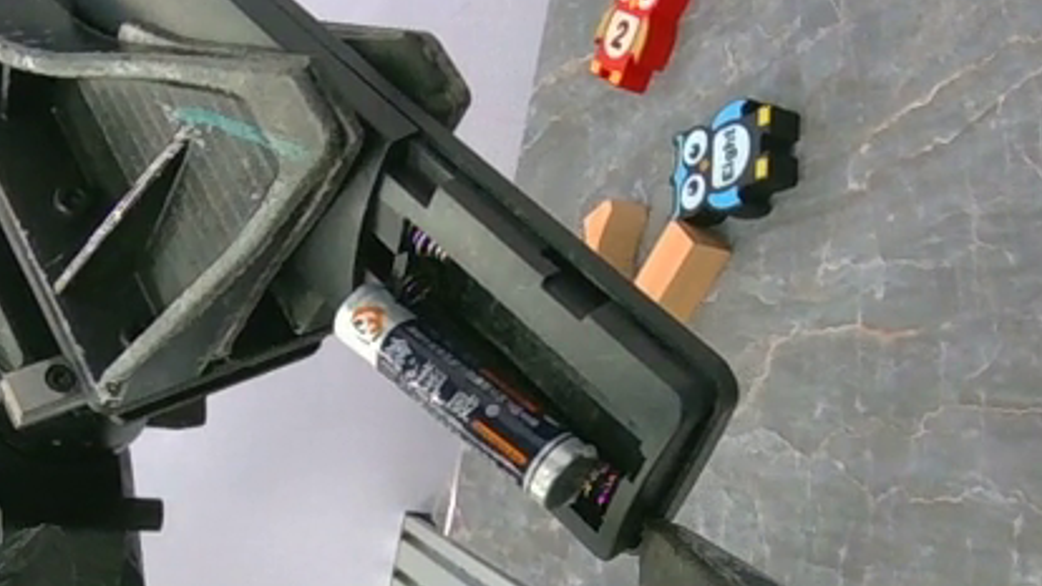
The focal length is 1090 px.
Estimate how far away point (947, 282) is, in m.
0.42
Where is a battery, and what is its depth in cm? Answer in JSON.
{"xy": [542, 453], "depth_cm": 14.2}
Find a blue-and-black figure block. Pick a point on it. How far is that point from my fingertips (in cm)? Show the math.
Where the fingertips would meet: at (351, 551), depth: about 14.9 cm
Blue-and-black figure block: at (733, 157), depth: about 51.1 cm
Ahead = object depth - fingertip depth = 51.1 - 14.9 = 36.2 cm
Right of the fingertips: about 17.6 cm
Down from the fingertips: about -14.3 cm
Distance = sqrt(ahead^2 + right^2 + down^2) = sqrt(36.2^2 + 17.6^2 + (-14.3)^2) = 42.7 cm
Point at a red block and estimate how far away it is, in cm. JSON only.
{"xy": [638, 31], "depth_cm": 59.6}
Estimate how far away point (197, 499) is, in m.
0.76
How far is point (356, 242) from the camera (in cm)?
15.7
